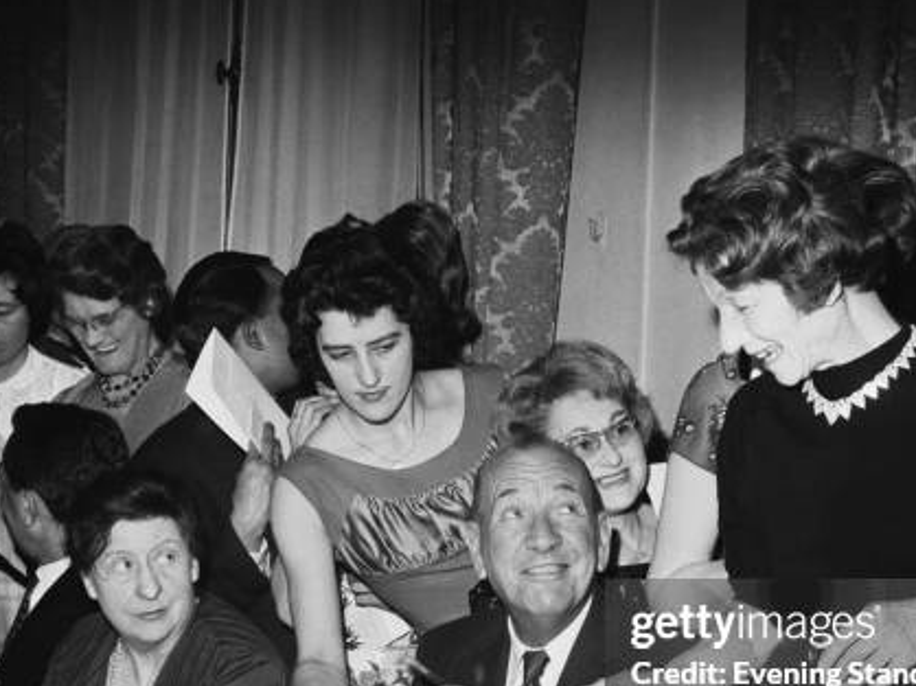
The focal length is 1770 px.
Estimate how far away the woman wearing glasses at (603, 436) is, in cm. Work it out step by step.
Endpoints: (513, 374), (652, 553)
Actual span ~ 38.6 cm
Span in pixels = sqrt((652 - 513)**2 + (553 - 374)**2) = 227 px
Distance from the camera = focal length * actual span / span in pixels = 1770 * 38.6 / 227 = 301.0 cm
